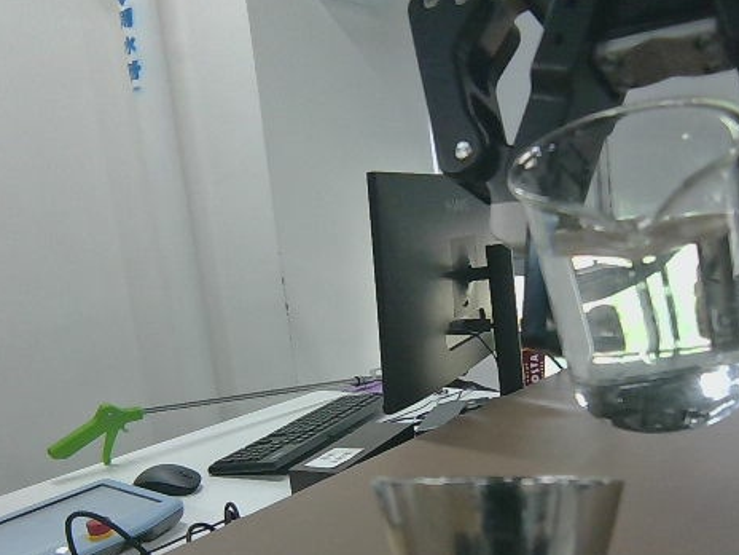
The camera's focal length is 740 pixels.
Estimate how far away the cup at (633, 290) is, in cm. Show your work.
Real span ≈ 7.2 cm
Endpoints: (627, 105), (638, 429)
Apparent span = √((638 − 627)² + (429 − 105)²) = 324 px
Depth = focal length × real span ÷ apparent span = 740 × 7.2 ÷ 324 = 16.4 cm
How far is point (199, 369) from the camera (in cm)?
270.1
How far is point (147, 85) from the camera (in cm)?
242.1
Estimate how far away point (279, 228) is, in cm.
243.2
